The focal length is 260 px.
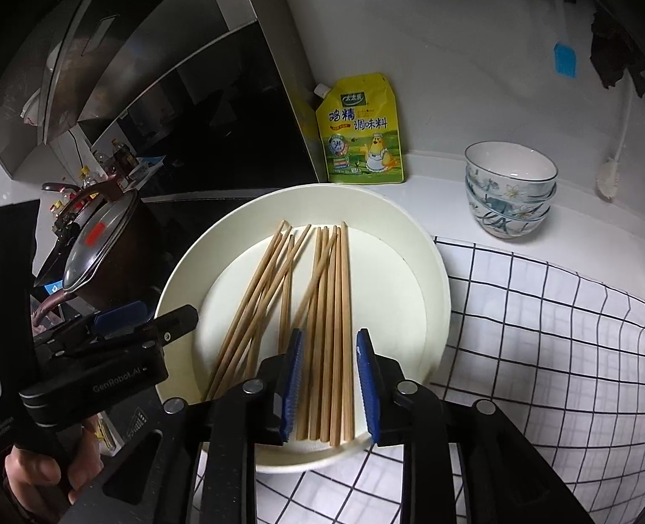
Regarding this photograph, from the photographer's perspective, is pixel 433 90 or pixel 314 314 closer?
pixel 314 314

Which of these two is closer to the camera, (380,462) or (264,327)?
(380,462)

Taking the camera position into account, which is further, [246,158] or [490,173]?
[246,158]

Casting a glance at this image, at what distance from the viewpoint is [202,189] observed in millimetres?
548

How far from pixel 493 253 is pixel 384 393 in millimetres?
248

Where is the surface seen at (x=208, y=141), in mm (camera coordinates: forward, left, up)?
(414, 214, 229)

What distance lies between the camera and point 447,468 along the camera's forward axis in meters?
0.041

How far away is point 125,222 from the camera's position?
0.262 metres

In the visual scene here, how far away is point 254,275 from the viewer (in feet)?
0.974

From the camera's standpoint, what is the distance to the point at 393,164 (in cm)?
37.2

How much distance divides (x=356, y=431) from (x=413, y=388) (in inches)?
5.66

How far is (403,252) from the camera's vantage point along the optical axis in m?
0.263

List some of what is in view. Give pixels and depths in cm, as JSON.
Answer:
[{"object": "checked cloth", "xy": [538, 350], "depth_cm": 18.4}]

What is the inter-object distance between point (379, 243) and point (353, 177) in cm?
16.6

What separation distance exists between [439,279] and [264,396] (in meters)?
0.160

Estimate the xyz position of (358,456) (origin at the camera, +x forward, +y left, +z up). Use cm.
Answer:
(18.1, -3.1, -17.1)

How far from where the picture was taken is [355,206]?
287 millimetres

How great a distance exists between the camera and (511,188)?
202 mm
